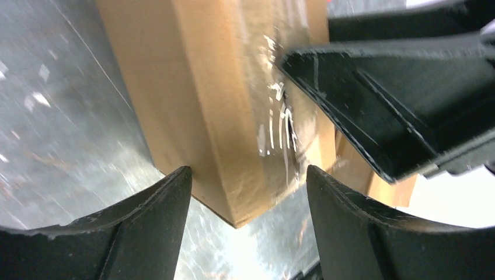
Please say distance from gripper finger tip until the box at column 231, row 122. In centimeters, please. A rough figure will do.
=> About 4 centimetres straight-line.
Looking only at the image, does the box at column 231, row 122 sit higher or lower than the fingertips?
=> The box at column 231, row 122 is higher in the image.
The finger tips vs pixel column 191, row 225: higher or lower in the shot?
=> In the shot, the finger tips appear higher than pixel column 191, row 225.
